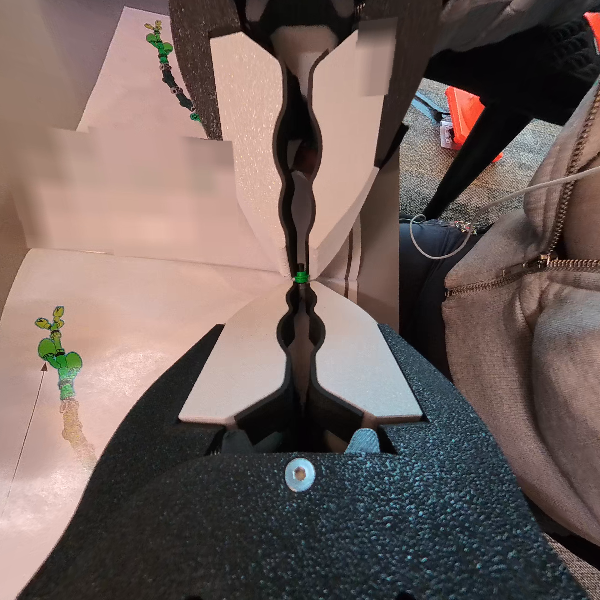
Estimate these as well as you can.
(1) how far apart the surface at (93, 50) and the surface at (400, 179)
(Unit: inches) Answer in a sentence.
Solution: I get 43.7 inches.
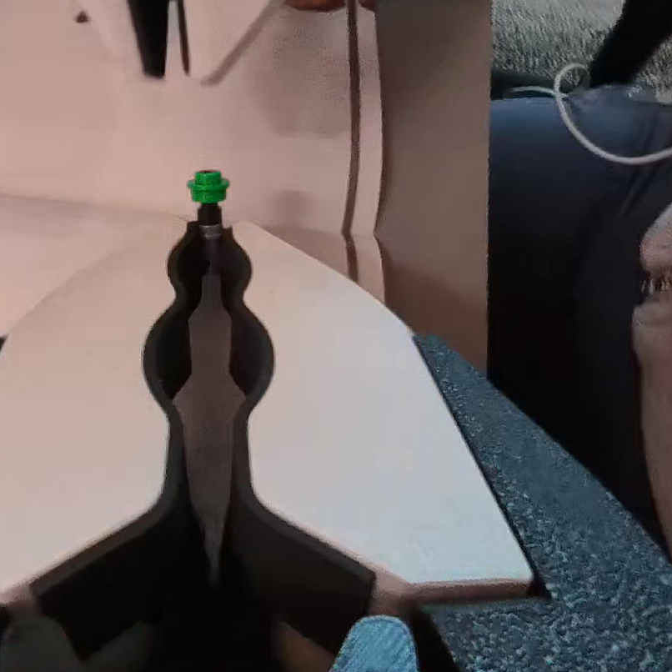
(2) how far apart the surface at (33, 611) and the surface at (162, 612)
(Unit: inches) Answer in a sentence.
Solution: I get 2.9 inches.
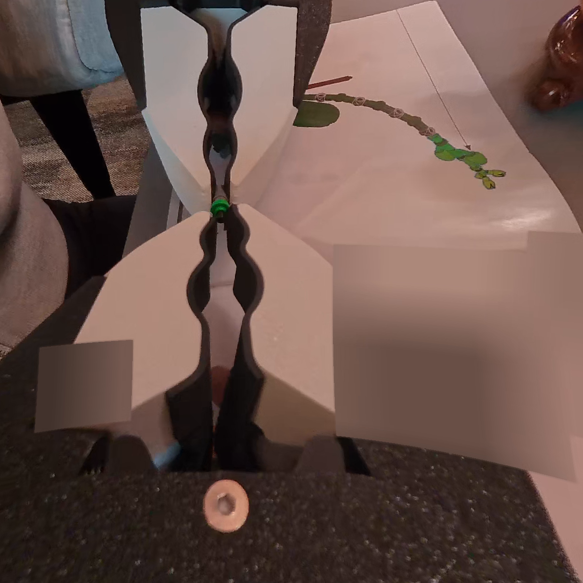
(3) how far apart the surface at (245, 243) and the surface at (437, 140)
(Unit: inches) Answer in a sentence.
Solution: I get 5.8 inches.
